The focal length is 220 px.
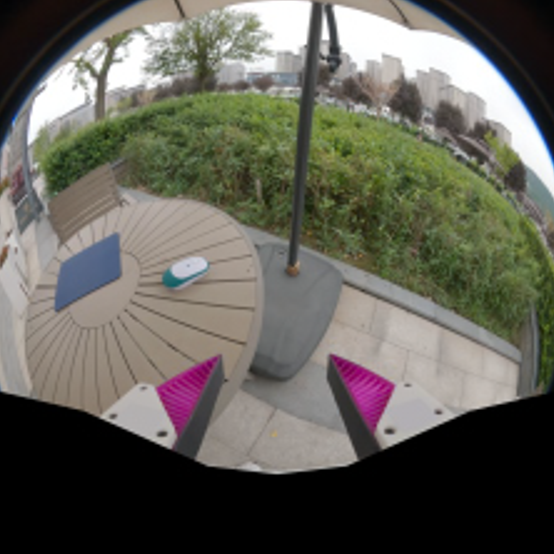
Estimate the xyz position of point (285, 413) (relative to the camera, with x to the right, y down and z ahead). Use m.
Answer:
(0.042, 0.665, 0.919)

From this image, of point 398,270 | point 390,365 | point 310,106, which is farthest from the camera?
point 398,270

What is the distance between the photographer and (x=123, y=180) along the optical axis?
7.718ft

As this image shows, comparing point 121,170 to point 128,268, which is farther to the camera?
point 121,170

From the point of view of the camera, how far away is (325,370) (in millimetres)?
1077

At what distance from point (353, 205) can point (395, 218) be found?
1.086 ft

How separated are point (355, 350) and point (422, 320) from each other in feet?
2.135

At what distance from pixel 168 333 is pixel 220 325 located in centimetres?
10.0

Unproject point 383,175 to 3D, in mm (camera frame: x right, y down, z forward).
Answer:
(742, -707, 1280)

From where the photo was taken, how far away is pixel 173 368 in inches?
12.22

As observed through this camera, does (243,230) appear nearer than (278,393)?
Yes

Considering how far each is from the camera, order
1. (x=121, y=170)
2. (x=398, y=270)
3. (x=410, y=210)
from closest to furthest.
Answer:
1. (x=410, y=210)
2. (x=398, y=270)
3. (x=121, y=170)

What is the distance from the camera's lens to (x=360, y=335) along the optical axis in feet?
4.093

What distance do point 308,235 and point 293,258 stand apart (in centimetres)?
54.6

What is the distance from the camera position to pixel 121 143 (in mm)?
2216

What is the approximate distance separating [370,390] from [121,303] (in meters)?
0.476

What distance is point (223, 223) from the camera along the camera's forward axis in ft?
1.877

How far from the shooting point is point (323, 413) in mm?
919

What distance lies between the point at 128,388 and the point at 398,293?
1644mm

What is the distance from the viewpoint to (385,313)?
137.0cm

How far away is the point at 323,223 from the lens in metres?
1.544

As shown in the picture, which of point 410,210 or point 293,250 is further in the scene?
point 410,210

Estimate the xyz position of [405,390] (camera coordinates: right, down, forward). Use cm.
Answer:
(6.9, 6.1, 9.0)
